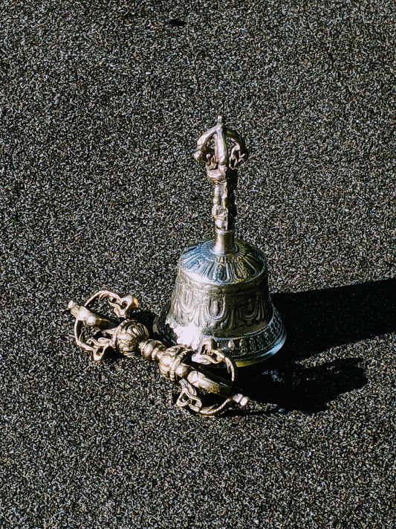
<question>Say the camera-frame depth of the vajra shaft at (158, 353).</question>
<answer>671 mm</answer>
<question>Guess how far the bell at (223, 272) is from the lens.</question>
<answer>676 mm</answer>
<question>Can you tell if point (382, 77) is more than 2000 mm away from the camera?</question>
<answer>no</answer>
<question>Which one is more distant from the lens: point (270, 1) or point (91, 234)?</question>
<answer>point (270, 1)</answer>
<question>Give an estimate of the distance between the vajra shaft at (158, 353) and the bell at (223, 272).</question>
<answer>63 mm</answer>
